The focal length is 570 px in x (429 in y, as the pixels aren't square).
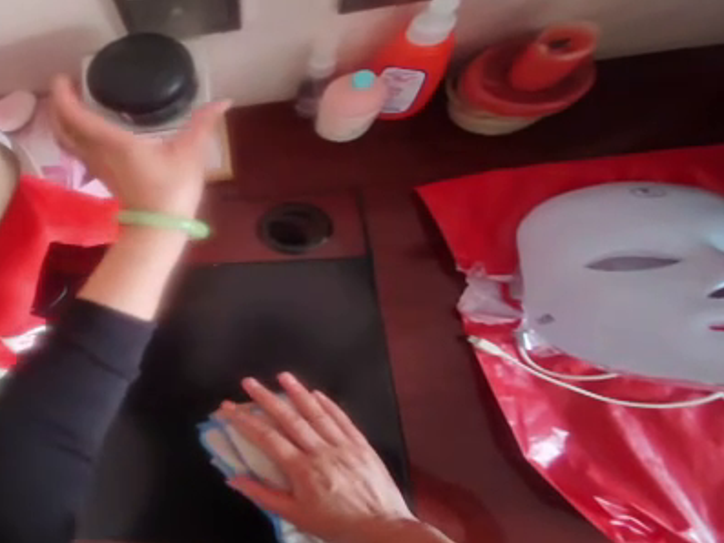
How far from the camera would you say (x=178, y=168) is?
1.214ft

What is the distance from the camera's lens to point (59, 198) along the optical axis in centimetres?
43.2

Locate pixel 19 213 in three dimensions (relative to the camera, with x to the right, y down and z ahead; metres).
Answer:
(-0.248, -0.058, 0.392)

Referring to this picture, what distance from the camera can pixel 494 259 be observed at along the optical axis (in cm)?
62.2

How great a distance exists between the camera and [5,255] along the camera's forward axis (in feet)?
1.26

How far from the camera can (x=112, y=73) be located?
36.9 cm

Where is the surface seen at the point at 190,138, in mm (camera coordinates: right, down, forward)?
(-101, -117, 373)

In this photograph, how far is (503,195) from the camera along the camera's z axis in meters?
0.63

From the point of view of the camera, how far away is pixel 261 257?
603mm

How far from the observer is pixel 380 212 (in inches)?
24.45

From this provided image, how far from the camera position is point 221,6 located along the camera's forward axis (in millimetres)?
403
